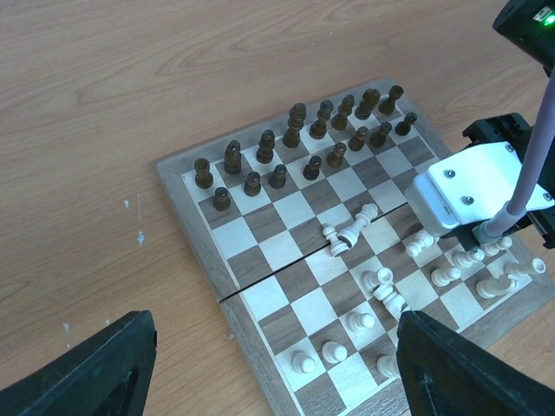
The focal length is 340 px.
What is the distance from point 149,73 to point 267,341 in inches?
12.63

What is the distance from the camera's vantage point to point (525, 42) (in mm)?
187

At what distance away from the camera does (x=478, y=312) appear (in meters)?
0.301

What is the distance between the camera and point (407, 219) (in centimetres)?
32.8

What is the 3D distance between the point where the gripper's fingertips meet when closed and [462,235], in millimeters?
170

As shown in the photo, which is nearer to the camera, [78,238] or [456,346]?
[456,346]

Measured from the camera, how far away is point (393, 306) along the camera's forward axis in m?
0.277

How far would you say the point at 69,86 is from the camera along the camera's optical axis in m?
0.370

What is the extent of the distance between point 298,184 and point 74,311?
0.745ft

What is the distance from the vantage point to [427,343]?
76mm

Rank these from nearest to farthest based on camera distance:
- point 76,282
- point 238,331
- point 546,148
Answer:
point 546,148, point 238,331, point 76,282

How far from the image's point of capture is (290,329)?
10.85 inches

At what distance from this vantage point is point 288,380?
0.261 m

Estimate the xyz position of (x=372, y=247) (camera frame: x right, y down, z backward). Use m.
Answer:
(0.090, 0.035, -0.312)

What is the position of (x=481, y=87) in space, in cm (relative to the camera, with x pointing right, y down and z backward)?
(27.6, -16.3, -44.7)

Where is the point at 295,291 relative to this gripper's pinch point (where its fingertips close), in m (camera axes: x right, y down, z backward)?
(0.017, 0.035, -0.193)

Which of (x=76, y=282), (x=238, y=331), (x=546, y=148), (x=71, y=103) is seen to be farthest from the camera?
(x=71, y=103)

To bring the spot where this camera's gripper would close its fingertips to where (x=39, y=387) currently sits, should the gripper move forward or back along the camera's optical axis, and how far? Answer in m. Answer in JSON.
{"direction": "back", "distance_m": 0.040}

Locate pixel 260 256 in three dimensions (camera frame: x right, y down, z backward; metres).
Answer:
(-0.012, 0.040, -0.296)

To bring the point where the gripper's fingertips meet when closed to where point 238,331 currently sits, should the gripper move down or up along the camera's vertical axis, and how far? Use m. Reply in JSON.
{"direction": "down", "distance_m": 0.063}

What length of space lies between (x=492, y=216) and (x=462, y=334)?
13.7cm

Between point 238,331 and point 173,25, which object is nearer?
point 238,331

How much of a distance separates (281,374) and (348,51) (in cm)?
39.2

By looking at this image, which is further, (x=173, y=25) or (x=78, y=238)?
(x=173, y=25)

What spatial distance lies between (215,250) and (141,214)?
8.7 cm

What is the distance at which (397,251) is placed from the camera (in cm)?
31.3

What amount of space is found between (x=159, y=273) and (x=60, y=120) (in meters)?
0.199
